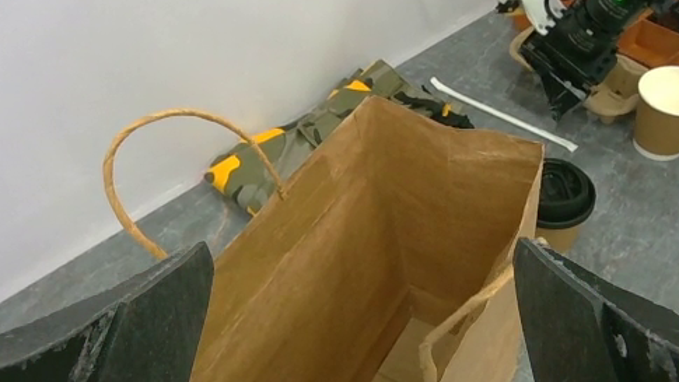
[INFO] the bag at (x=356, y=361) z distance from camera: 50.1 cm
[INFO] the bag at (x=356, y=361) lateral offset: left 0.7 cm
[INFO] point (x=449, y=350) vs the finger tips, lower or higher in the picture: lower
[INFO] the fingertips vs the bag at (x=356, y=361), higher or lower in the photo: higher
